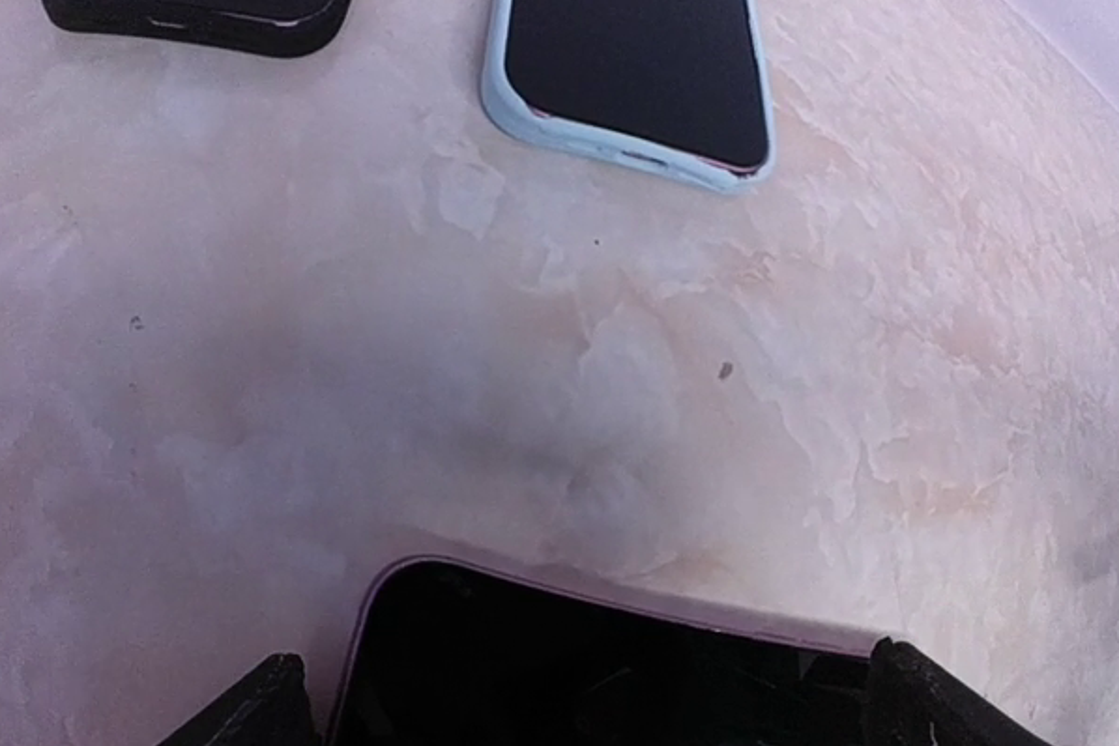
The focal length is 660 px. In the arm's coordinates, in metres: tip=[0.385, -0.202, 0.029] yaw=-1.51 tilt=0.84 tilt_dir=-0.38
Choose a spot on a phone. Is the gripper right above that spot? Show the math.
Phone: pixel (625, 58)
Going straight down, the gripper lands at: (543, 675)
Offset right in the image ≈ 0.017 m
Offset up in the image ≈ 0.133 m
Image right, in the arm's axes = (cos(yaw), sin(yaw)) = (cos(-1.51), sin(-1.51)) = (0.061, -0.998)
Image up, in the arm's axes = (-sin(yaw), cos(yaw)) = (0.998, 0.061)
Move = offset right × image right + offset up × image up = 0.017 × (0.061, -0.998) + 0.133 × (0.998, 0.061) = (0.134, -0.009) m
Target = tip + move = (0.385, -0.202) + (0.134, -0.009) = (0.519, -0.211) m
Length of the move = √(0.134² + (-0.009)²) = 0.134 m
Lined up (within 0.02 m)? 0.134 ≥ 0.02, so no
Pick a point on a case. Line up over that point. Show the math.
Case: pixel (509, 113)
Going straight down, the gripper lands at: (543, 675)
Offset right in the image ≈ -0.009 m
Offset up in the image ≈ 0.112 m
Image right, in the arm's axes = (cos(yaw), sin(yaw)) = (cos(-1.51), sin(-1.51)) = (0.061, -0.998)
Image up, in the arm's axes = (-sin(yaw), cos(yaw)) = (0.998, 0.061)
Move = offset right × image right + offset up × image up = -0.009 × (0.061, -0.998) + 0.112 × (0.998, 0.061) = (0.111, 0.016) m
Target = tip + move = (0.385, -0.202) + (0.111, 0.016) = (0.496, -0.186) m
Length of the move = √(0.111² + 0.016²) = 0.112 m
Already lined up (within 0.02 m)? 0.112 ≥ 0.02, so no
